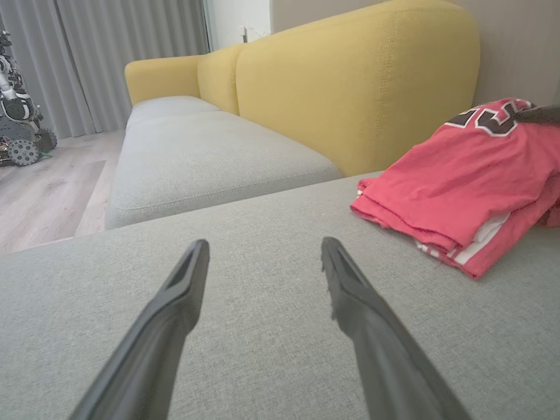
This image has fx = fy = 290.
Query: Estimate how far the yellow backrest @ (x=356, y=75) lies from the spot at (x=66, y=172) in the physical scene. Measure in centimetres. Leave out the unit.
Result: 210.4
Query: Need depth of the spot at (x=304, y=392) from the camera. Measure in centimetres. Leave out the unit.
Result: 18.4
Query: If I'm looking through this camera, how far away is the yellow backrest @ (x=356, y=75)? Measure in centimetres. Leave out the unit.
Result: 68.1
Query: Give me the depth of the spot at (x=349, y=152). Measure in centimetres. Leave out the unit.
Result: 76.1
